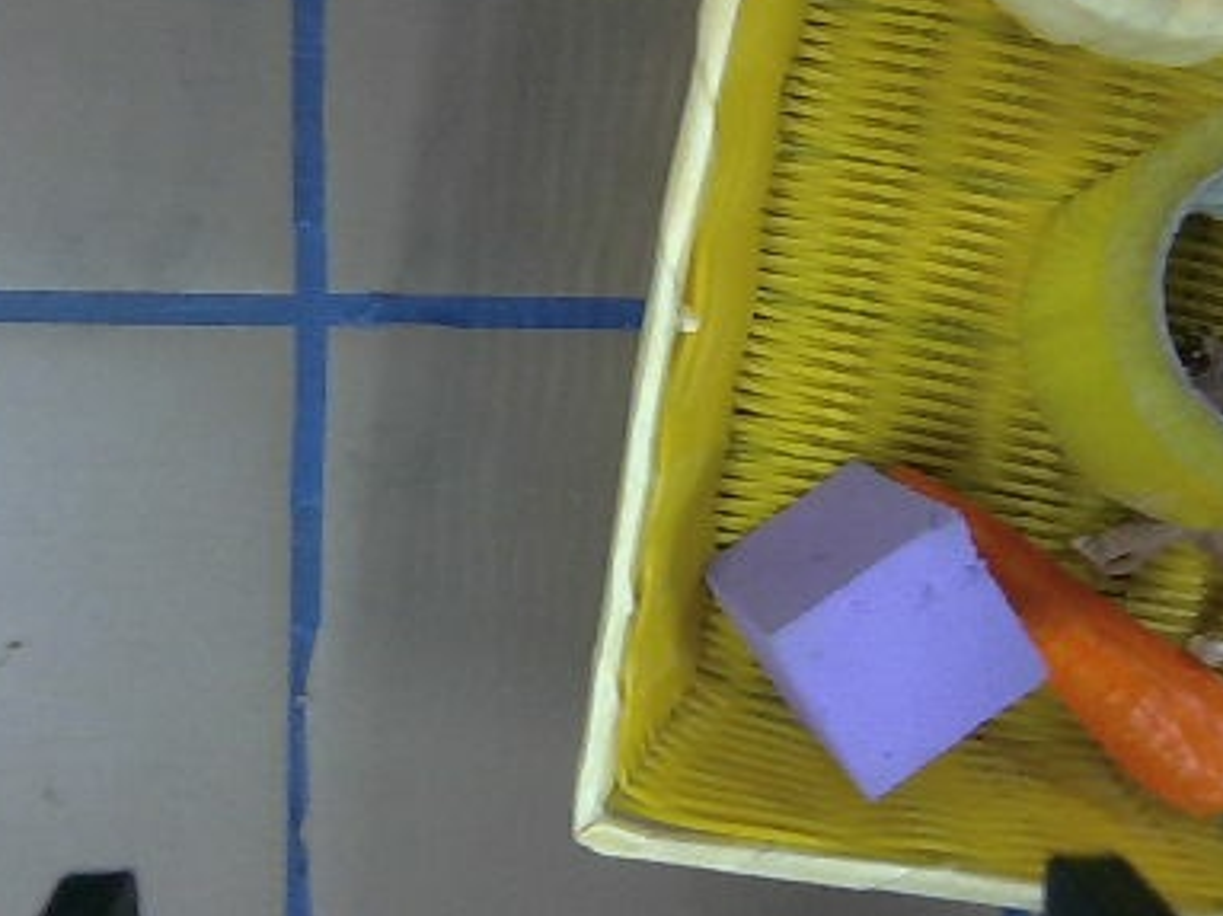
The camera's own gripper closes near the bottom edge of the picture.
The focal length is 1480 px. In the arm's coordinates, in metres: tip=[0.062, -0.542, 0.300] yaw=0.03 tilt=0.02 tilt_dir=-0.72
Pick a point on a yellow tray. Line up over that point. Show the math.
Yellow tray: pixel (882, 138)
Going straight down, the gripper lands at: (503, 435)
Error right in the image ~ 0.115 m
Error up in the image ~ 0.088 m
Image right, in the arm's axes = (cos(yaw), sin(yaw)) = (cos(0.03), sin(0.03)) = (1.000, 0.030)
Image up, in the arm's axes = (-sin(yaw), cos(yaw)) = (-0.030, 1.000)
Move = error right * image right + error up * image up = 0.115 * (1.000, 0.030) + 0.088 * (-0.030, 1.000) = (0.112, 0.091) m
New position = tip + move = (0.062, -0.542) + (0.112, 0.091) = (0.174, -0.451) m
Length of the move = sqrt(0.112**2 + 0.091**2) = 0.144 m
Already lined up (within 0.02 m)? 0.144 >= 0.02, so no
